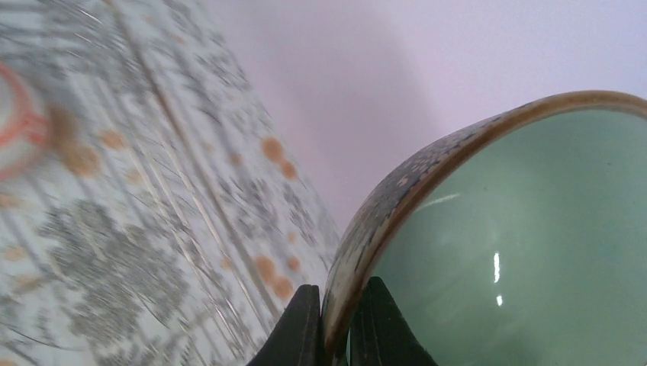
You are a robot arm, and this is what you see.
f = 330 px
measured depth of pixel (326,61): 41.0 centimetres
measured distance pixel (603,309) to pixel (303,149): 42.0 centimetres
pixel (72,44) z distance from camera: 34.9 centimetres
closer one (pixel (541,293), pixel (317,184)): pixel (541,293)
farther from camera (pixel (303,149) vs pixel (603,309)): pixel (303,149)
